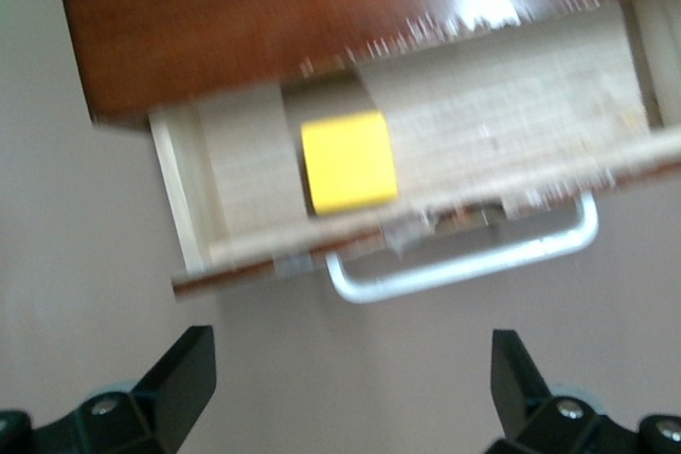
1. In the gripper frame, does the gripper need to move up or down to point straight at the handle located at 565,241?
Down.
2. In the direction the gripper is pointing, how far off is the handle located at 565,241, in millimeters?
246 millimeters.
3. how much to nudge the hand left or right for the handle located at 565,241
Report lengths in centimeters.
16.9 centimeters to the right.
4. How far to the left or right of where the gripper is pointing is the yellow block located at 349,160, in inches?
0.6 inches to the left.
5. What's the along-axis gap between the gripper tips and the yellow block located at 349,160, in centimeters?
17.3 centimeters.
